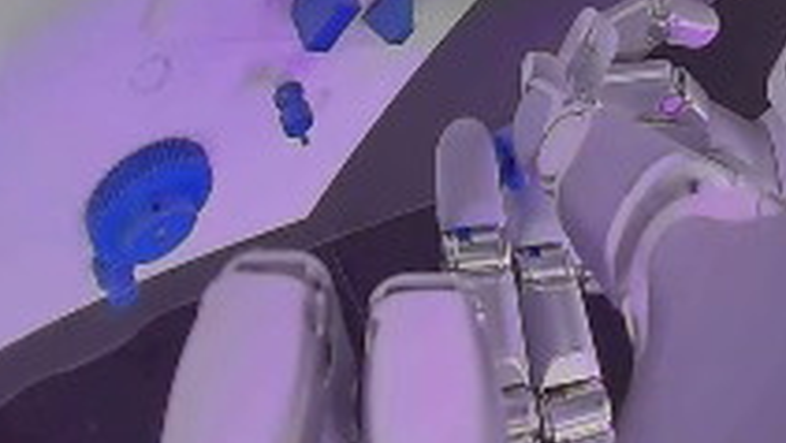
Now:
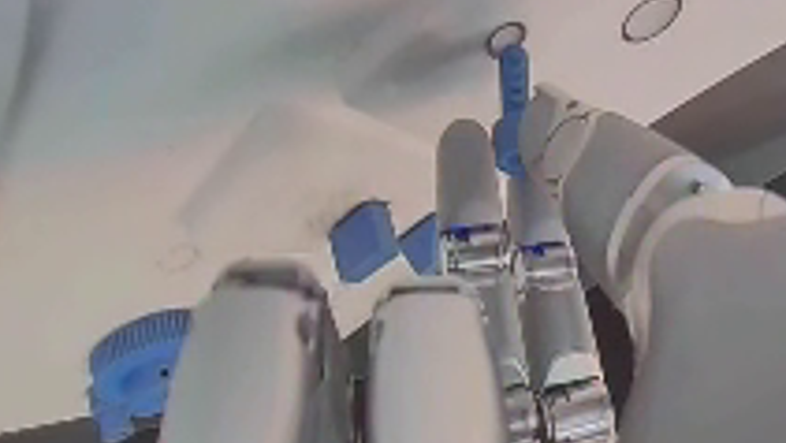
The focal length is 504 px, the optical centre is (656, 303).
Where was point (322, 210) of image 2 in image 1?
out of view
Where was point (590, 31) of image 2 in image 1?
out of view
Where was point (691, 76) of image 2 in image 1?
out of view
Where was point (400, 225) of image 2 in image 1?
out of view
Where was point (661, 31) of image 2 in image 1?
out of view
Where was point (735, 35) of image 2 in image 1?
out of view
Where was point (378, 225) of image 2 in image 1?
out of view
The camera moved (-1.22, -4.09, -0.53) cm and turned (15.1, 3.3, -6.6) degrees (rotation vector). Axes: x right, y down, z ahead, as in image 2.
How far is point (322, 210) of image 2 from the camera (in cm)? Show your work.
In image 1: out of view, so can't triangulate
Depth ≈ 14.9 cm
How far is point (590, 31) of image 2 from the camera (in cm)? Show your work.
In image 1: out of view, so can't triangulate
Depth ≈ 14.7 cm
